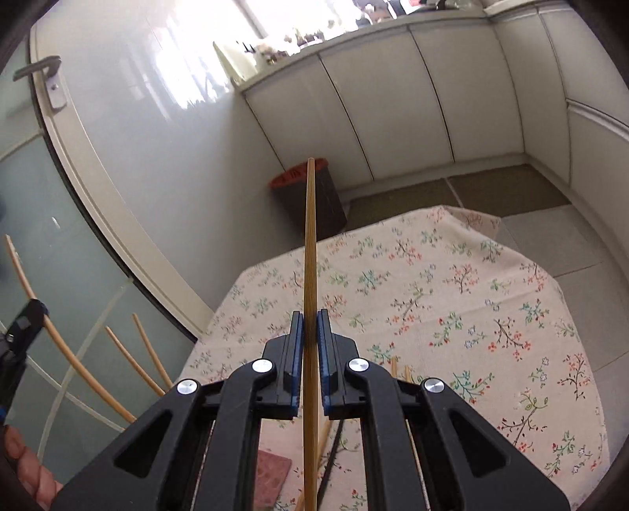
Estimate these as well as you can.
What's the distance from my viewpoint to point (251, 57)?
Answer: 101.6 cm.
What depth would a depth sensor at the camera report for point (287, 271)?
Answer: 48.5 cm.
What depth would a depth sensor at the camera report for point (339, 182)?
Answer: 113.6 cm.
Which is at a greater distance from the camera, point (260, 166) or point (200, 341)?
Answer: Point (260, 166).
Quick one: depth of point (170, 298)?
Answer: 42.7 cm.
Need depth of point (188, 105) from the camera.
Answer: 63.2 cm.
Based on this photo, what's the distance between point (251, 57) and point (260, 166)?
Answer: 79.3 cm.
